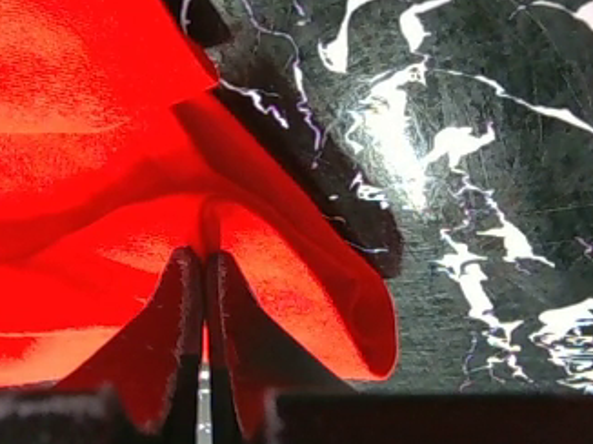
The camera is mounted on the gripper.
- closer to camera (pixel (381, 104) vs pixel (348, 4)): Pixel (348, 4)
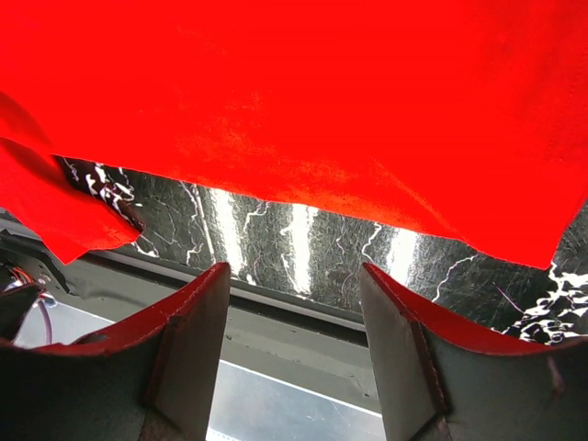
- closer to camera (pixel (279, 244) vs pixel (265, 304)): Pixel (279, 244)
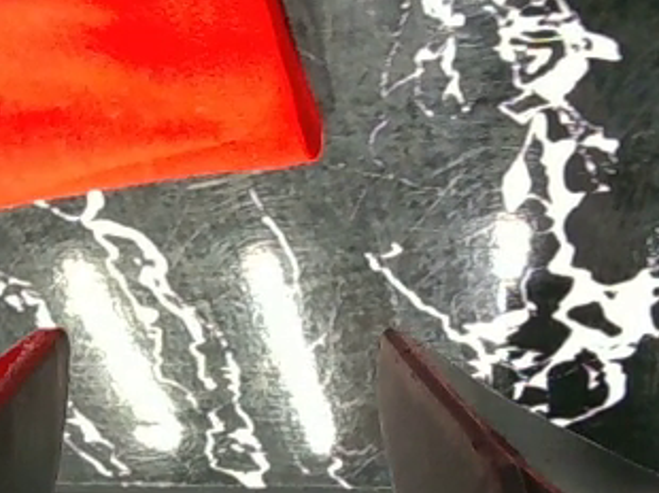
- closer to camera (pixel (111, 213) vs pixel (45, 392)): Pixel (45, 392)
